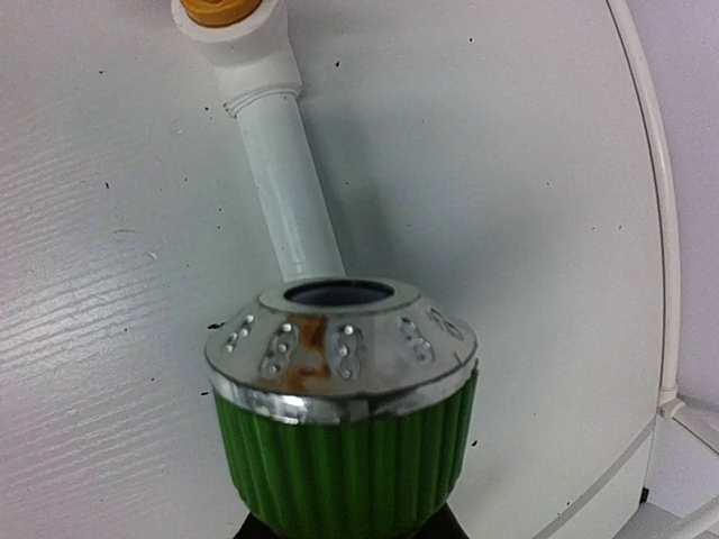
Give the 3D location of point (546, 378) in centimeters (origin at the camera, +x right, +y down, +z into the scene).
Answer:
(14.6, 8.1, 25.6)

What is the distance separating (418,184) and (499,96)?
0.091 meters

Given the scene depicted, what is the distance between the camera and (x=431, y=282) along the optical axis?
0.206 meters

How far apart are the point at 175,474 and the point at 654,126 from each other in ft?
1.665

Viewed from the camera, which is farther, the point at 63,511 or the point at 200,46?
the point at 63,511

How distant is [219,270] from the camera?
0.533 ft

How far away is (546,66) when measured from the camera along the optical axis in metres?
0.236

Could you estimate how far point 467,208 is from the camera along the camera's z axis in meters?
0.212

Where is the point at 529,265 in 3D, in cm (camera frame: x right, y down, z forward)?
(11.7, -0.3, 23.7)

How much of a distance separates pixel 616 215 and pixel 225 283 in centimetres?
31.4

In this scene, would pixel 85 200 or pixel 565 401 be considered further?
pixel 565 401

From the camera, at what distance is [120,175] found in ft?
0.463

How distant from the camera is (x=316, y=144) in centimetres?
17.5

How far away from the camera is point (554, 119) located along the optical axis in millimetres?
241

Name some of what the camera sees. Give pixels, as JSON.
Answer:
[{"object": "green tap", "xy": [343, 449]}]

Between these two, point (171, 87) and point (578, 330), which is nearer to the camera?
point (171, 87)

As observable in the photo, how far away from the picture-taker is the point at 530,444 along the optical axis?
258 mm

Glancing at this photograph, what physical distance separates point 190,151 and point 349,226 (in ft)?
0.269
